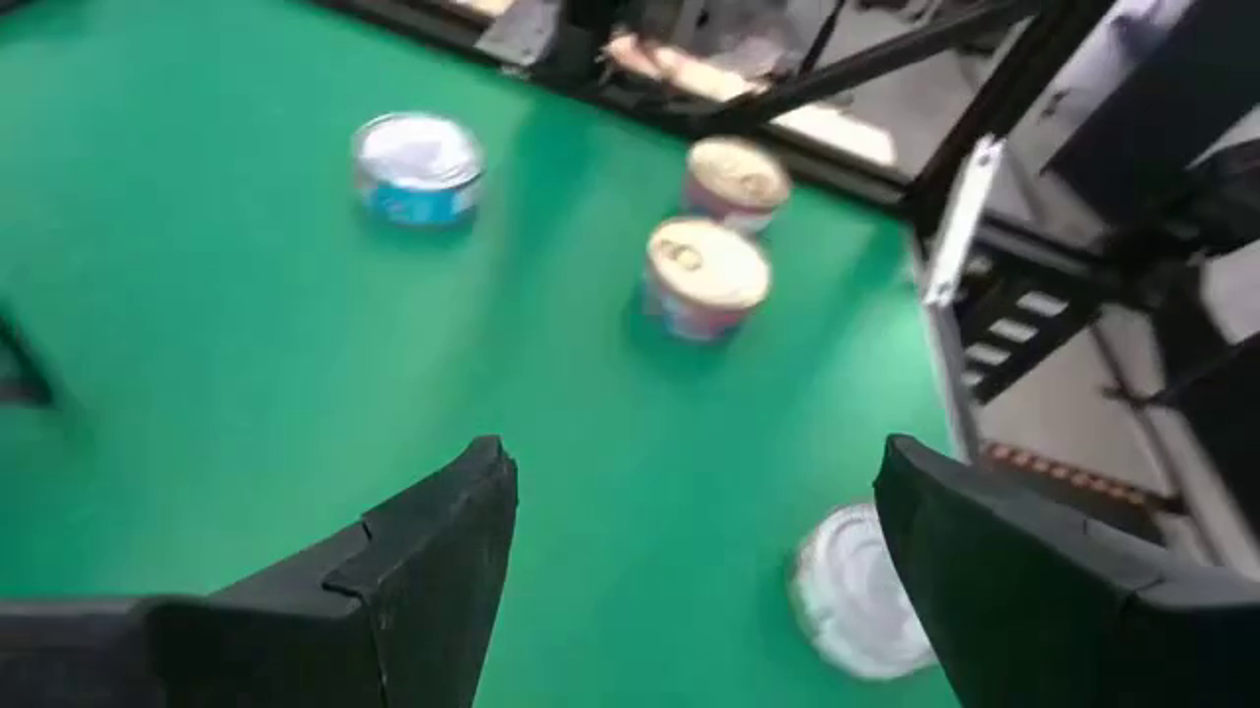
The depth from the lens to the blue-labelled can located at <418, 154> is 41.8 centimetres.
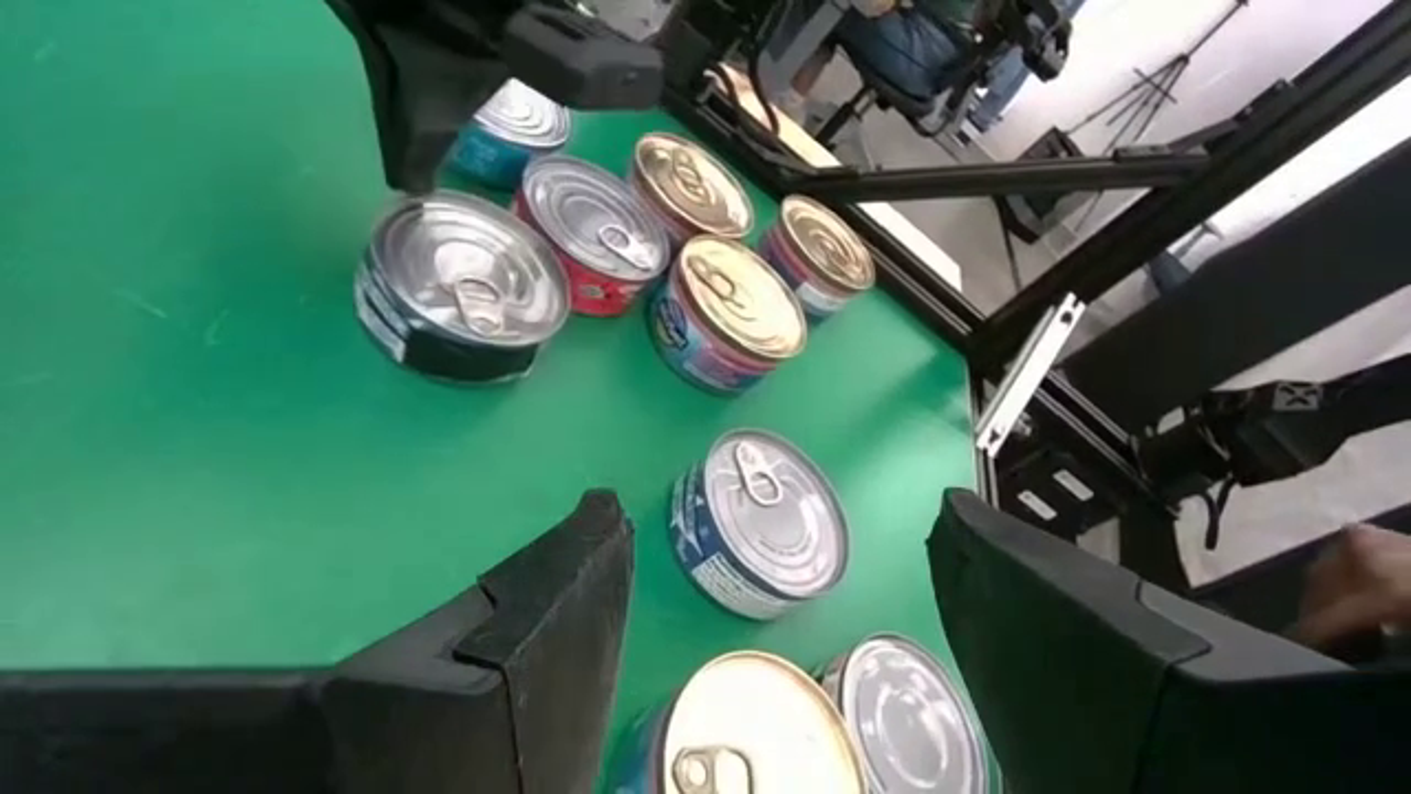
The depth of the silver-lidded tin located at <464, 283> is 29.7 centimetres.
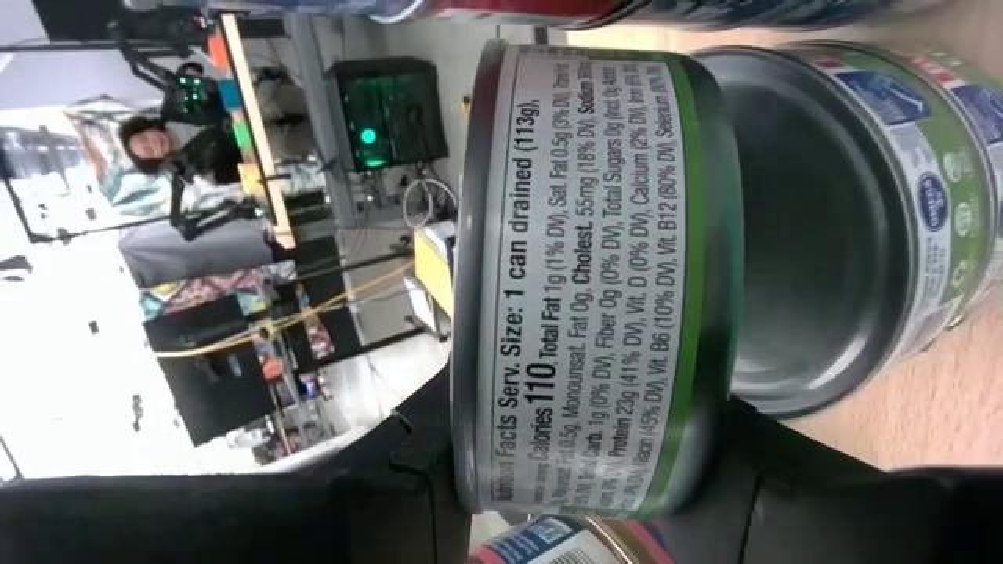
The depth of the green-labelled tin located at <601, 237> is 6.0 centimetres.
